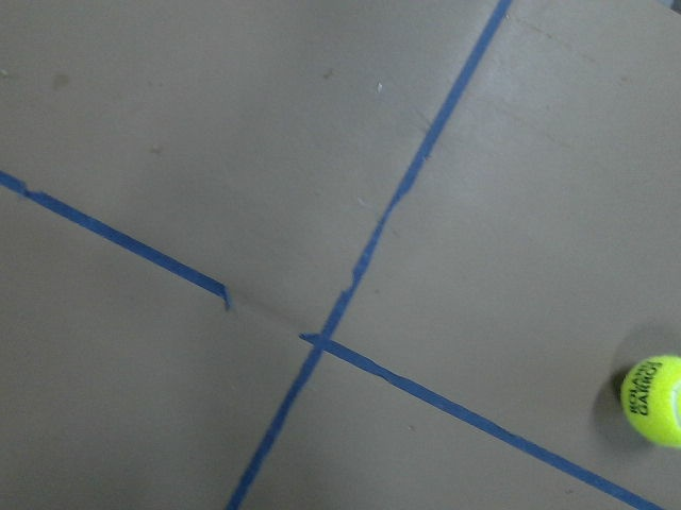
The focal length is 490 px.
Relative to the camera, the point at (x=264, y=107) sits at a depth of 0.401 m.
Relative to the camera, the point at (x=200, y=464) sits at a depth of 0.385 m.
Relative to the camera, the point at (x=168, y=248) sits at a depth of 0.391 m.
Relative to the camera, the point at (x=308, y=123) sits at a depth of 0.402 m.
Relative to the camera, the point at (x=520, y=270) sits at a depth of 0.409 m.
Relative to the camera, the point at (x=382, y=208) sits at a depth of 0.404 m.
